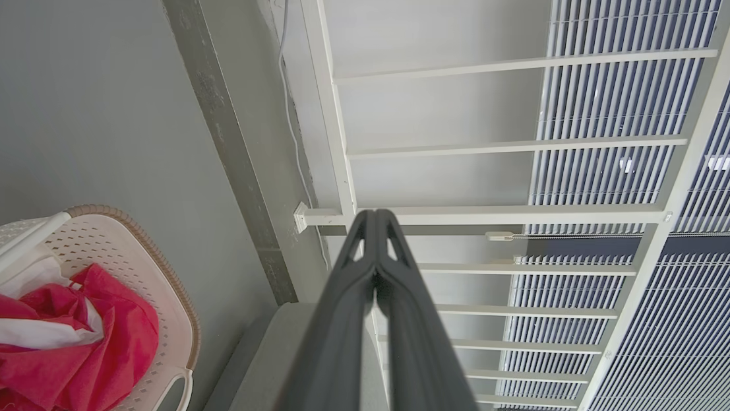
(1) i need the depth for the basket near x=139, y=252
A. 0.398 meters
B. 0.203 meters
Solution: A
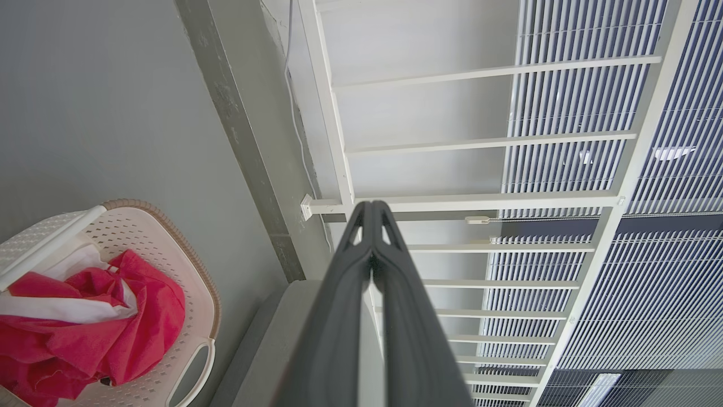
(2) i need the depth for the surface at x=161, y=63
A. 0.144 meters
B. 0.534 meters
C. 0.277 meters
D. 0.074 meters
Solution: B
